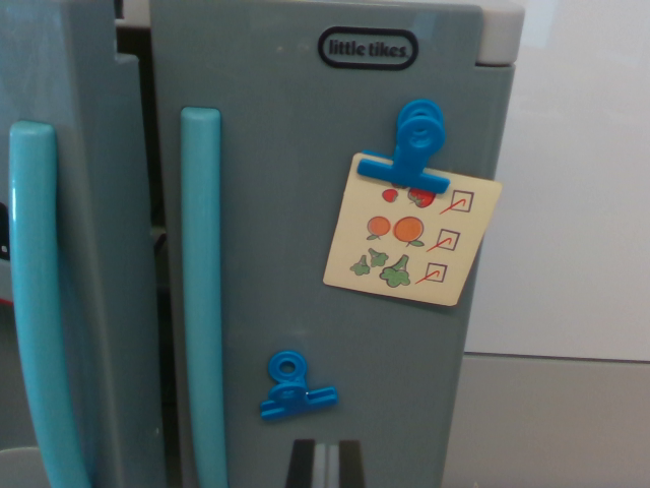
The range from the camera to the blue clip @ (x=413, y=142) is 297 millimetres.
The range from the camera to the cream note card @ (x=411, y=240) is 328 millimetres.
The range from the camera to the white wall @ (x=579, y=183) is 536 millimetres.
The range from the camera to the fridge door @ (x=334, y=132) is 313 millimetres.
The range from the camera to the spot at pixel (x=311, y=453) is 138 millimetres.
The range from the camera to the teal vertical handle @ (x=202, y=294) is 330 millimetres.
Measured in 3D, the distance from the blue clip @ (x=413, y=142) to the cream note card @ (x=411, y=240) is 56 millimetres.
